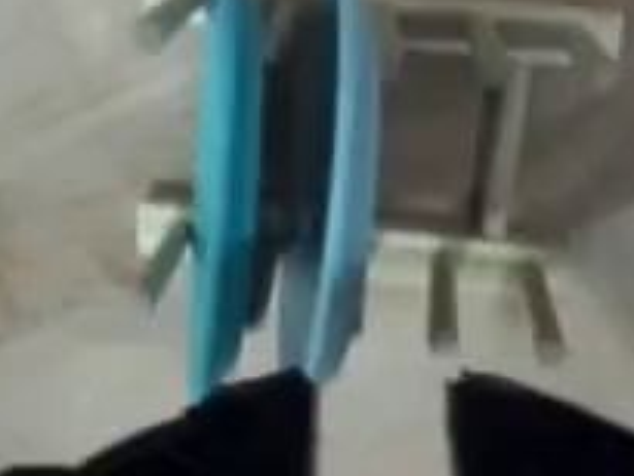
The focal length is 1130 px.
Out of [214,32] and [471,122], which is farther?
[471,122]

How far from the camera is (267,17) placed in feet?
0.979

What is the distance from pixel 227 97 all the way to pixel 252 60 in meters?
0.011

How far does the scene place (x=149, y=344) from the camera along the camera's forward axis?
35.6 centimetres

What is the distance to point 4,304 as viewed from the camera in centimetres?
35.5

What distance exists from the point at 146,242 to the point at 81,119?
0.131ft

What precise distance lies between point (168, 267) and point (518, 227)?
4.08 inches

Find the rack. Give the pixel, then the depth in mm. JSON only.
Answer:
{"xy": [487, 125], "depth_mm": 322}

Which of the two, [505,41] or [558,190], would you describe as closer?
[505,41]

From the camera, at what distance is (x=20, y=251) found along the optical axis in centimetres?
34.8

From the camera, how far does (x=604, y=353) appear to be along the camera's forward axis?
0.347 m

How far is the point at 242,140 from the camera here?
22.0cm

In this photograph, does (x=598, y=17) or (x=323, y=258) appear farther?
(x=598, y=17)

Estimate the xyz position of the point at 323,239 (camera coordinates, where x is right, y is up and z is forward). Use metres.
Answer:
(0.001, 0.000, 0.219)

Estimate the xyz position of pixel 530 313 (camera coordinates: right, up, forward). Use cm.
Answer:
(5.9, -2.1, 31.1)

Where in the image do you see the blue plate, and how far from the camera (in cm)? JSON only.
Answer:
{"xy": [224, 156], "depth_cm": 21.9}

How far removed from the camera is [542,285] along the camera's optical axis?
31.8 cm

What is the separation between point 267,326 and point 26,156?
0.285ft

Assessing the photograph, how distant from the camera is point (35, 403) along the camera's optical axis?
1.204ft
